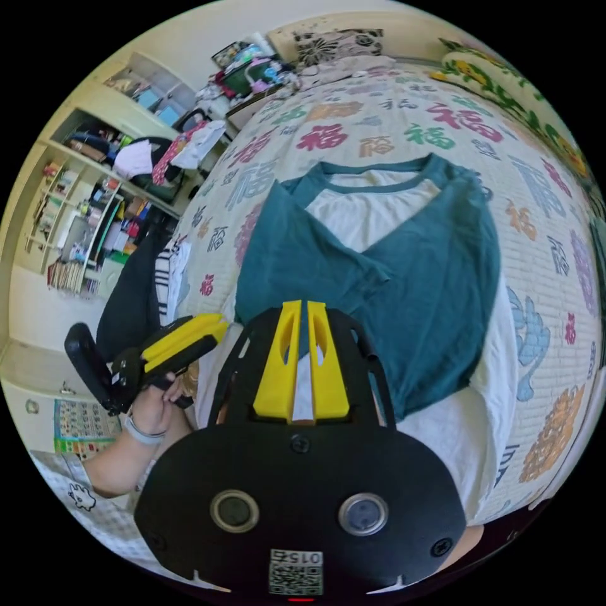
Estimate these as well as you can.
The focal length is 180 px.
Please report how much more distance separates the camera from pixel (x=223, y=221) than from pixel (x=311, y=164). Report lengths in cm.
Answer:
8.7 centimeters.
I want to know how far pixel (x=344, y=380) is from the camera. Report lengths in cm.
Answer:
6.9 centimeters.
From the camera's point of view, is pixel (x=442, y=291) or pixel (x=197, y=365) farther away?
Answer:
Pixel (x=197, y=365).
Could you tell me how far apart pixel (x=342, y=269) and pixel (x=311, y=164) really are, in cm?
Answer:
26.4 centimeters.
Tell me if pixel (x=228, y=229) is farther away than pixel (x=342, y=269).
Answer:
Yes.
What distance is there between pixel (x=228, y=229) and pixel (x=442, y=291), in cm?
Answer:
41.6 centimeters.
What's the as-the-crow-flies distance from pixel (x=197, y=365) to pixel (x=344, y=380), in cm?
Answer:
34.0 centimeters.
